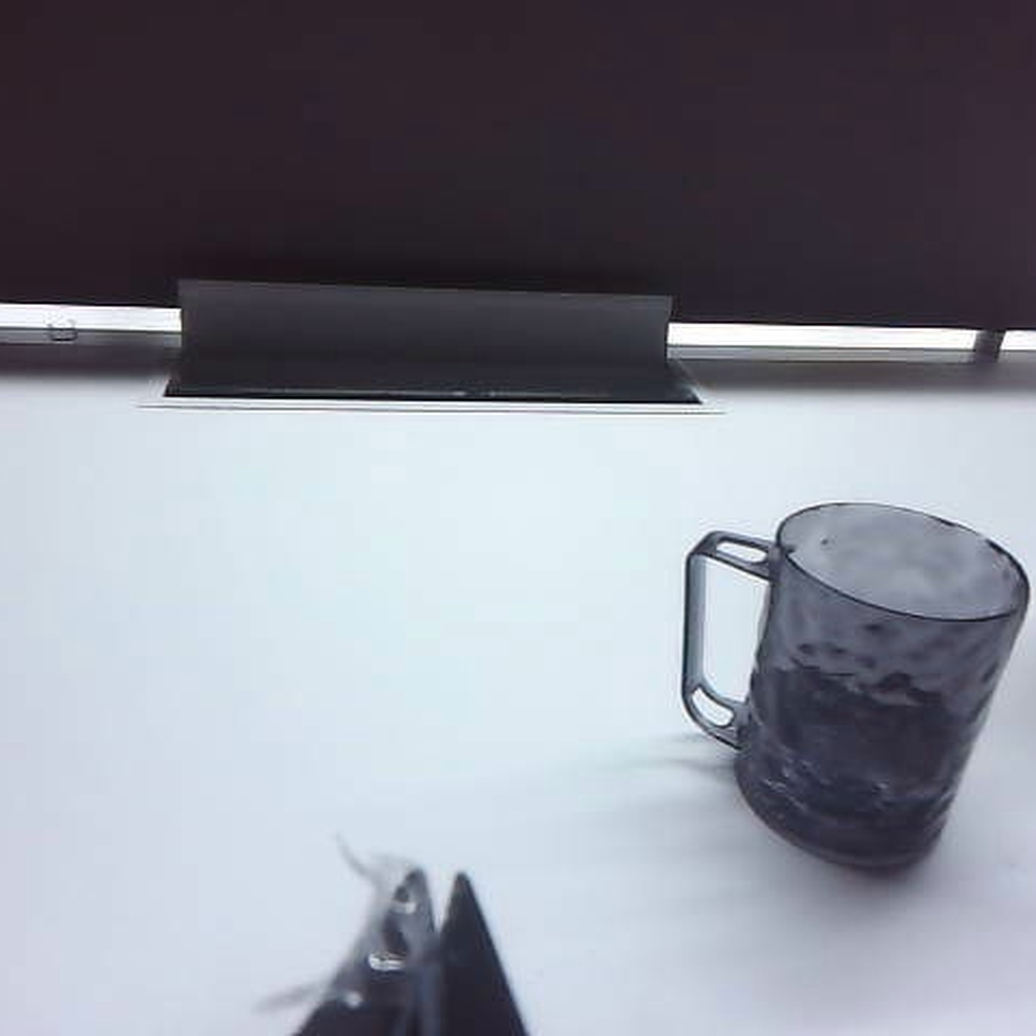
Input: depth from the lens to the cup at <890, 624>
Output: 28.3 cm or so.
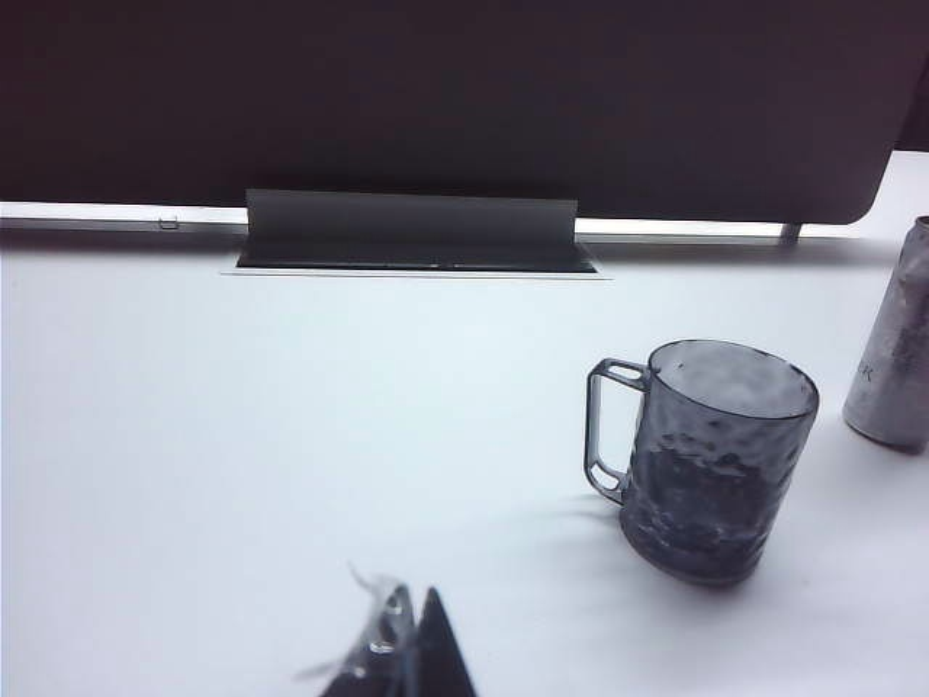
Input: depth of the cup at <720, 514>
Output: 30.4 cm or so.
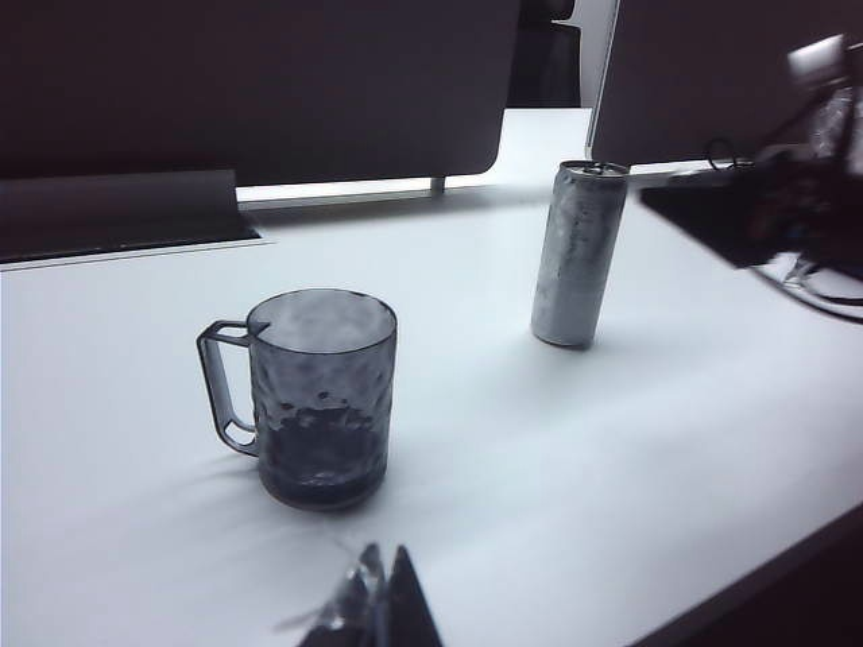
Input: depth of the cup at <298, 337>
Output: 34.7 cm or so.
